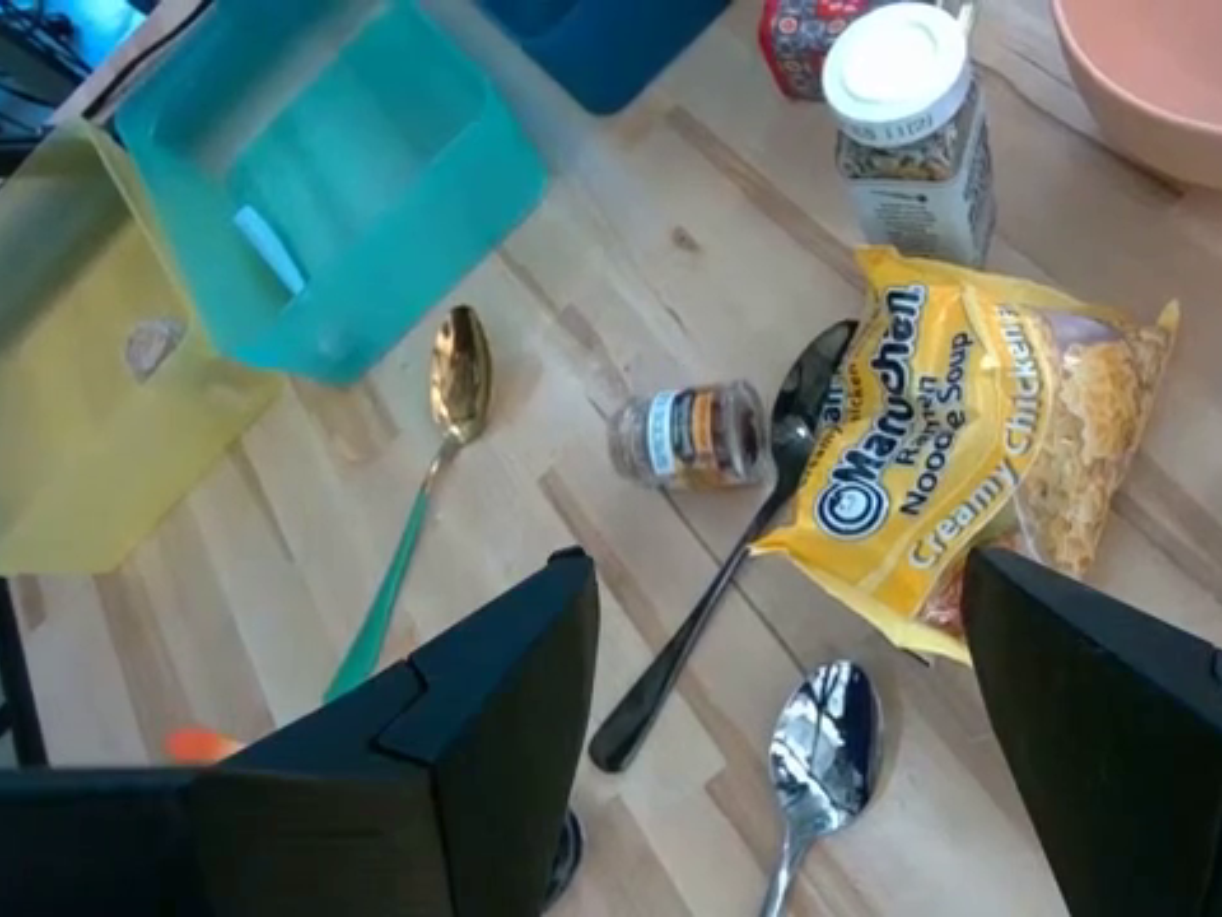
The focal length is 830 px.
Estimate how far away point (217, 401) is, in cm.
44.8
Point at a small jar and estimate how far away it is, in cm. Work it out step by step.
Pixel: (688, 434)
Edges: (682, 391), (696, 487)
Apparent size = √((696 - 682)² + (487 - 391)²) = 97 px
True size ≈ 4.0 cm
Distance = focal length · true size / apparent size = 830 · 4.0 / 97 = 34.2 cm
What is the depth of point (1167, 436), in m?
0.292
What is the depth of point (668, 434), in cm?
32.3
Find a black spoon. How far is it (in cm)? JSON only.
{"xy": [795, 416], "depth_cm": 32.3}
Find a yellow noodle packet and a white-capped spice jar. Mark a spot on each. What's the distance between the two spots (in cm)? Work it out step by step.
Yellow noodle packet: at (999, 378), depth ≈ 26.1 cm
White-capped spice jar: at (897, 72), depth ≈ 25.2 cm
Difference across the image ≈ 9.8 cm
Depth difference = 26.1 - 25.2 = 0.9 cm
Total distance = √(difference across the image² + depth difference²) = √(9.8² + 0.9²) = 9.8 cm
